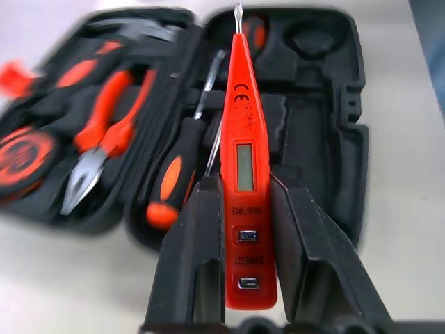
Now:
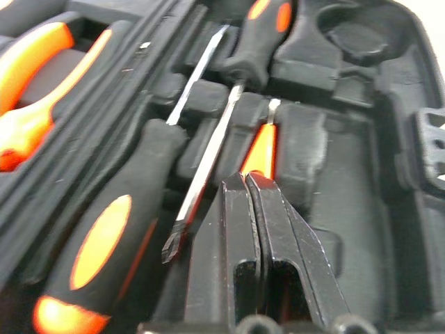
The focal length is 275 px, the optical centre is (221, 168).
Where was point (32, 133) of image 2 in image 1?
[124, 135]
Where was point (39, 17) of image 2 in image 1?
[109, 69]
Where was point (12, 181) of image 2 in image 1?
[123, 159]
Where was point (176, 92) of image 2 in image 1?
[196, 100]
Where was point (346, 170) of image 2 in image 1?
[305, 129]
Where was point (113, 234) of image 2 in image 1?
[176, 175]
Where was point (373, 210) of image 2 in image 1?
[321, 149]
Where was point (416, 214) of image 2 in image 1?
[340, 145]
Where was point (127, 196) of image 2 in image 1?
[179, 157]
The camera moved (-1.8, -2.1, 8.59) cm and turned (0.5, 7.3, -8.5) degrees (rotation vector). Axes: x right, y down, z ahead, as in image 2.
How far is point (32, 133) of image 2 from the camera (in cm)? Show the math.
Same point in image 1: (124, 135)
Lens distortion: small
Without the rotation = (124, 135) rotated by (-0.5, -7.3, 8.5) degrees = (89, 118)
Shift in x = 89 − 32 = 57 px
Pixels from centre = 89 − 221 = -132 px
Depth = (focal length × move right − pixels from centre × move ahead) ÷ shift = (275 × (-1.8) − (-132) × 8.59) ÷ 57 = (-495 − (-1133.88)) ÷ 57 = 638.88 ÷ 57 = 11.2 cm
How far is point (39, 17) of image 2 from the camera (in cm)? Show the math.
Same point in image 1: (109, 69)
Lens distortion: small
Without the rotation = (109, 69) rotated by (-0.5, -7.3, 8.5) degrees = (83, 47)
Shift in x = 83 − 39 = 44 px
Pixels from centre = 83 − 221 = -138 px
Depth = (focal length × move right − pixels from centre × move ahead) ÷ shift = (275 × (-1.8) − (-138) × 8.59) ÷ 44 = (-495 − (-1185.42)) ÷ 44 = 690.42 ÷ 44 = 15.7 cm
